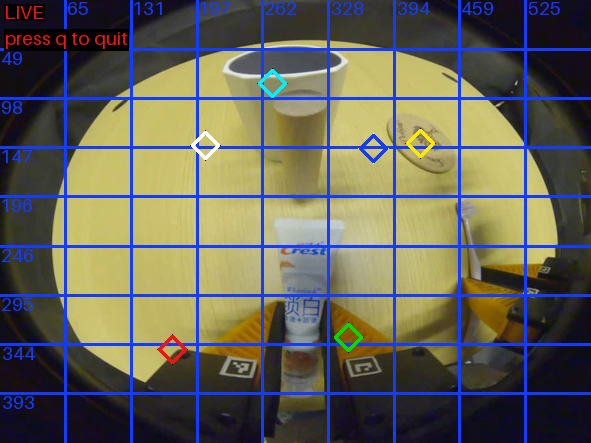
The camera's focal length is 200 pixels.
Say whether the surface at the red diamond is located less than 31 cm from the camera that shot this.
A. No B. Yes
B
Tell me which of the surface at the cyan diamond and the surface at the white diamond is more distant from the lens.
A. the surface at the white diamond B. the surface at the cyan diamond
A
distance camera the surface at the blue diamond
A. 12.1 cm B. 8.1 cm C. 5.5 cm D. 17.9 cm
D
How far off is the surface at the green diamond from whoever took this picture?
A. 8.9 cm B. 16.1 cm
A
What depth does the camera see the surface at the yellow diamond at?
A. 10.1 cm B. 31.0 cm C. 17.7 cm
C
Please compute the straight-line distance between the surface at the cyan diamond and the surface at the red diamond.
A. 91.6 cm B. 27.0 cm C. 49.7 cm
B
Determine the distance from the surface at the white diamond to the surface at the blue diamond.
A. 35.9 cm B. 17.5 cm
B
